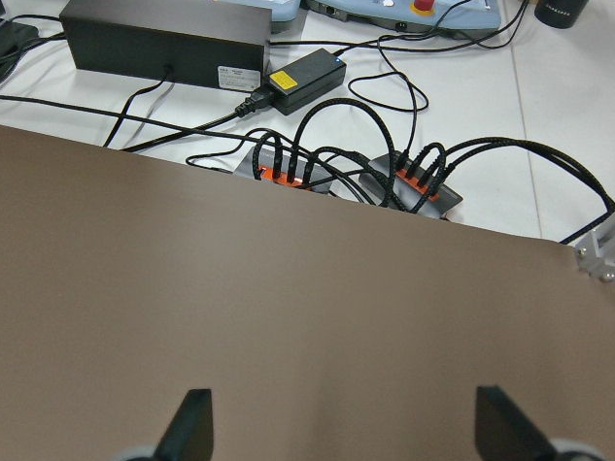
Operator: How far from the camera would you say the surface at column 581, row 171 is?
Robot: 39.5 cm.
Operator: What's the camera depth reading for the surface at column 486, row 69?
Robot: The surface at column 486, row 69 sits about 64.4 cm away.
Operator: How far is the surface at column 13, row 93 from me, looking through this camera?
Robot: Approximately 48.6 cm.
